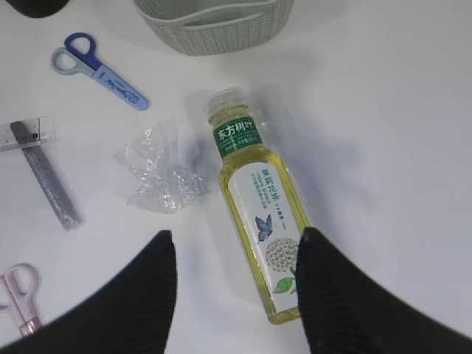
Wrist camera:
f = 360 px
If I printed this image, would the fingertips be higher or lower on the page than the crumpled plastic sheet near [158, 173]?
Lower.

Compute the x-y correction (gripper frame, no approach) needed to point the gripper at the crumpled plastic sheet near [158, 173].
Left 73 mm, down 90 mm.

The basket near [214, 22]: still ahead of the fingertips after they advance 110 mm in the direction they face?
Yes.

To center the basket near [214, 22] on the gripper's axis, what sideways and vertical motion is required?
Left 12 mm, up 55 mm.

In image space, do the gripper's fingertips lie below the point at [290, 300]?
No.

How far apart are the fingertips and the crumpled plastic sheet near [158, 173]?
263 mm.

